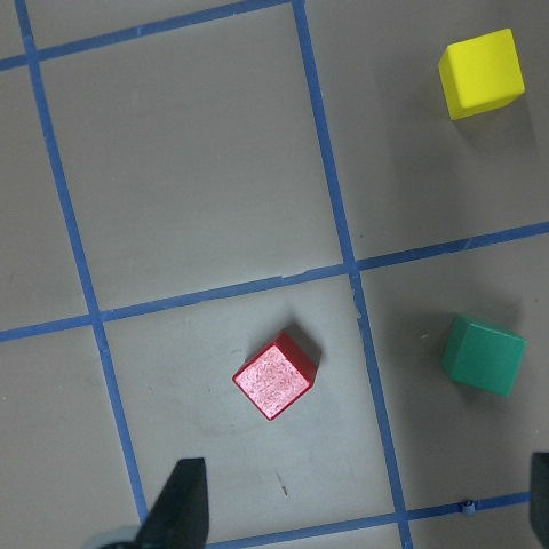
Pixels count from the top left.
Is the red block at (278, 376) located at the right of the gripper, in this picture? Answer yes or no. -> No.
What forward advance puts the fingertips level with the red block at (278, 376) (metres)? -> Estimated 0.261 m.
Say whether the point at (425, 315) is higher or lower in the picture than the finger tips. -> In the picture, the point at (425, 315) appears higher than the finger tips.
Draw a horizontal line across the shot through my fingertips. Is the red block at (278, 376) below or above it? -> In the shot, the red block at (278, 376) is above the fingertips.
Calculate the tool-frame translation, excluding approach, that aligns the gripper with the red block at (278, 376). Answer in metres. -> Move the gripper 0.050 m to the left and 0.053 m down.
